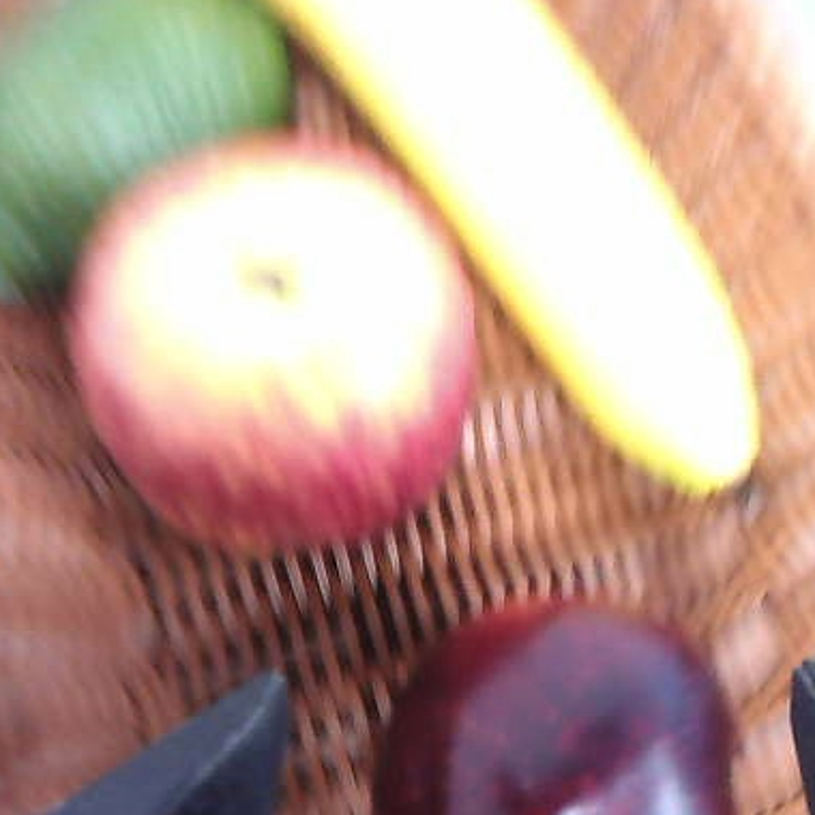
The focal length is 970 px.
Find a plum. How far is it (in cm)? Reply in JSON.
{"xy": [554, 783], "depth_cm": 14.0}
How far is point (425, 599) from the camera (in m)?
0.211
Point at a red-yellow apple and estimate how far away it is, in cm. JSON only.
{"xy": [275, 342], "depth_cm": 15.3}
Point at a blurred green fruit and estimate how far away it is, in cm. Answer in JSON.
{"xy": [110, 112], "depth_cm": 18.4}
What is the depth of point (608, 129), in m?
0.206
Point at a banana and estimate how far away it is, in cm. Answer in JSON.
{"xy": [517, 181], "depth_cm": 19.3}
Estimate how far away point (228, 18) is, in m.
0.194
